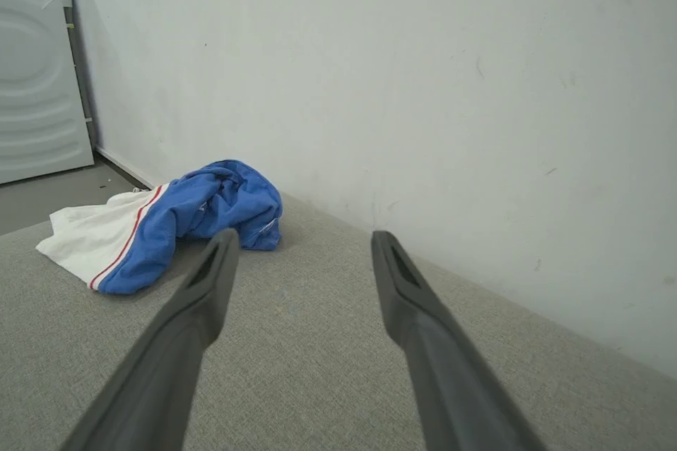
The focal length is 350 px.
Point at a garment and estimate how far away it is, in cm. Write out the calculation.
Location: (112, 243)
Edges: (57, 263), (279, 195)
Span in pixels = √((279 − 57)² + (263 − 195)²) = 232 px
Actual span ≈ 25.1 cm
Distance from the camera = focal length × actual span ÷ span in pixels = 350 × 25.1 ÷ 232 = 37.9 cm
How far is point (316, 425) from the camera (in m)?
0.226
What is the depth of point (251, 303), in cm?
32.3
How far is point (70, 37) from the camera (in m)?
1.395
